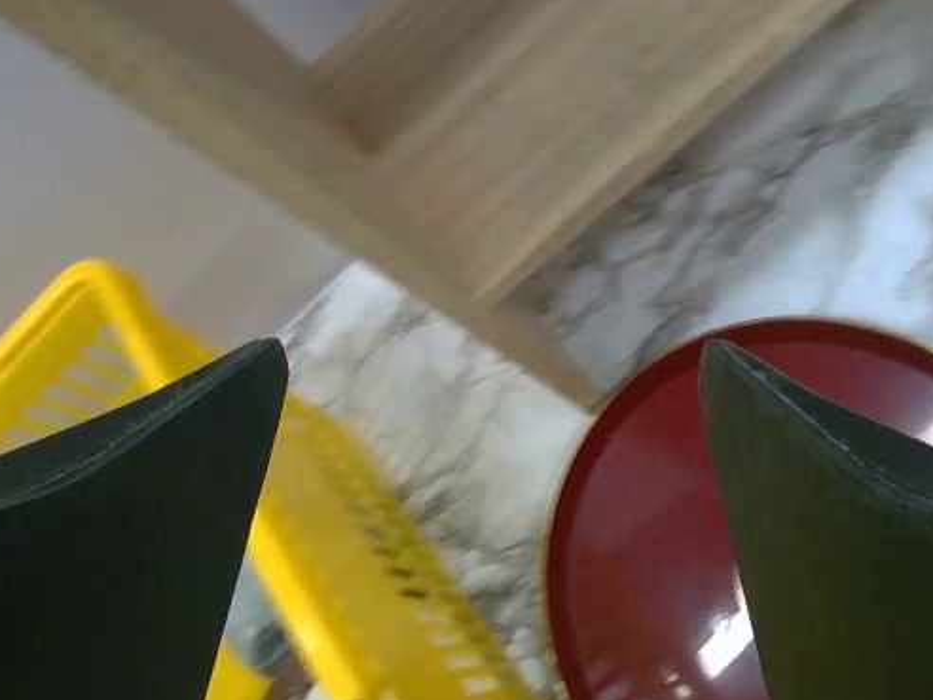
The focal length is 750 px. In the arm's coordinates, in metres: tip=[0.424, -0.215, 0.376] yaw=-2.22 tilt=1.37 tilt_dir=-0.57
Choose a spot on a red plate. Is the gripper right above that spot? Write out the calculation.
Red plate: at (643, 602)
Spot straight below the gripper: (735, 550)
Gap right in the image ≈ -0.058 m
Gap up in the image ≈ -0.026 m
Image right, in the arm's axes = (cos(yaw), sin(yaw)) = (cos(-2.22), sin(-2.22)) = (-0.605, -0.797)
Image up, in the arm's axes = (-sin(yaw), cos(yaw)) = (0.797, -0.605)
Move = gap right × image right + gap up × image up = -0.058 × (-0.605, -0.797) + (-0.026) × (0.797, -0.605) = (0.014, 0.062) m
Goal = tip + move = (0.424, -0.215) + (0.014, 0.062) = (0.438, -0.153) m
Distance to move = √(0.014² + 0.062²) = 0.064 m
Lined up (within 0.02 m)? 0.064 ≥ 0.02, so no
